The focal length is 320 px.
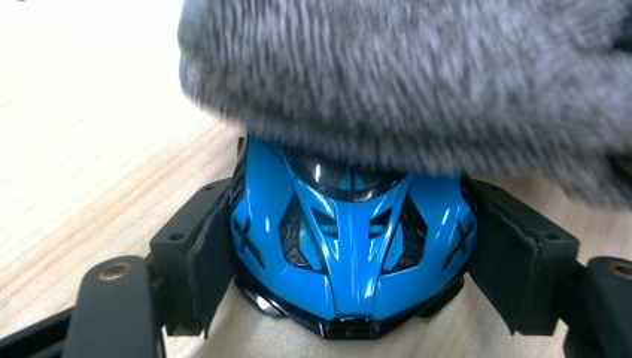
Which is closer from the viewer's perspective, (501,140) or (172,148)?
(501,140)

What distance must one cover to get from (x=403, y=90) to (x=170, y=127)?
9.9 centimetres

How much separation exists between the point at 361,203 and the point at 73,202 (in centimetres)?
10.1

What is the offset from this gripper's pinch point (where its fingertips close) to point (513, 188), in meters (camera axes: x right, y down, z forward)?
(0.062, -0.004, 0.003)

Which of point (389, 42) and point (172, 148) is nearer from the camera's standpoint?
point (389, 42)

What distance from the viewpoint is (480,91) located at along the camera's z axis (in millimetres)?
63

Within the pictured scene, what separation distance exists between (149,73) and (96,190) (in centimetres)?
5.9

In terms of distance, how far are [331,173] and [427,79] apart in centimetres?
3.1

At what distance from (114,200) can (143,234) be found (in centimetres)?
1.9

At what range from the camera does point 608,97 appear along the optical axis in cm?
6.1

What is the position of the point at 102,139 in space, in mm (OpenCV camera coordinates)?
(-84, -16, 126)

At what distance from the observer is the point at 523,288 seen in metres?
0.064

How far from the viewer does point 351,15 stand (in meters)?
0.067

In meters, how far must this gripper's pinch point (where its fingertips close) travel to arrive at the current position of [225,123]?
0.058

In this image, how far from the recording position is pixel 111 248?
104 millimetres

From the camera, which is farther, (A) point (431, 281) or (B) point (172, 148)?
(B) point (172, 148)

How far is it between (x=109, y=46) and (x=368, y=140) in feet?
0.478

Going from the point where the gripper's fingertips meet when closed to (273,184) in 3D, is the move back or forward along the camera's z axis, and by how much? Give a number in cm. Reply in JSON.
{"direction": "back", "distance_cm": 3.4}

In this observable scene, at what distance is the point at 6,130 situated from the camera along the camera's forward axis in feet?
0.418

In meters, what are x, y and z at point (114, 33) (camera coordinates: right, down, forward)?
(-0.100, -0.072, 0.158)

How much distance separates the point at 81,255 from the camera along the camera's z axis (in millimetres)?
103

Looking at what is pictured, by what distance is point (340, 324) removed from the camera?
0.071 meters

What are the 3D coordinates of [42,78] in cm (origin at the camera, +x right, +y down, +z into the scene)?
(-12.1, -4.5, 14.2)

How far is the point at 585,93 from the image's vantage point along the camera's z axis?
0.062 m

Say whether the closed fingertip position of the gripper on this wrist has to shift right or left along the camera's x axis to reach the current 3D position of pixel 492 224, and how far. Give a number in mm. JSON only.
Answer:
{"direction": "right", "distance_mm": 31}
